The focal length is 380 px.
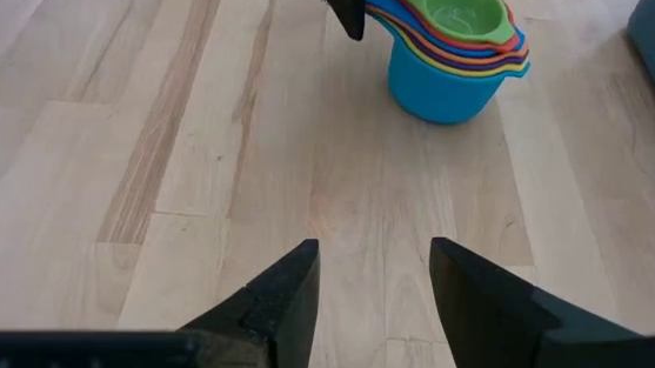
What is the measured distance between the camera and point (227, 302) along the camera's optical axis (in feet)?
0.224

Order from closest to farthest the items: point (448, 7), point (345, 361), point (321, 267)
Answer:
point (345, 361) < point (321, 267) < point (448, 7)

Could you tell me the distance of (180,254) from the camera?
0.717ft

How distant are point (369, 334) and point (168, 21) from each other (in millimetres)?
288

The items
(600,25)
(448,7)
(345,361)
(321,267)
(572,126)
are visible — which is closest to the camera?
(345,361)

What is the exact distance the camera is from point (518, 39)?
0.231 metres

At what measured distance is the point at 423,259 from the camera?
0.226 metres

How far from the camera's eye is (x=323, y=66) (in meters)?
0.303

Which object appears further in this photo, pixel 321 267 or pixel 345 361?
pixel 321 267

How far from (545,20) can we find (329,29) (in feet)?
0.682

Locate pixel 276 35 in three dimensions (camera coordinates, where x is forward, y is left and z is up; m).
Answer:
(0.317, 0.042, 0.123)

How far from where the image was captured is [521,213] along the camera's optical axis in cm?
24.7

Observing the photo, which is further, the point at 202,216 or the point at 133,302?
the point at 202,216

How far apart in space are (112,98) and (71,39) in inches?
2.99

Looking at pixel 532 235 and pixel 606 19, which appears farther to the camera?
pixel 606 19

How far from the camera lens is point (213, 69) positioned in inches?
11.54

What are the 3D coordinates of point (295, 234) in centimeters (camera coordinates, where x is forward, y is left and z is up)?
(22.9, 1.9, -3.0)

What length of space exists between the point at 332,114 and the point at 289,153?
0.152ft

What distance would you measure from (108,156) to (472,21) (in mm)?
252

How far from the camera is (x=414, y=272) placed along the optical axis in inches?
8.73

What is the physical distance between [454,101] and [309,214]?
125mm

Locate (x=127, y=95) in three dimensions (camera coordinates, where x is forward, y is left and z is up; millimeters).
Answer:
(275, 143, 63)

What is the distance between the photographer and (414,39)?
0.237 meters
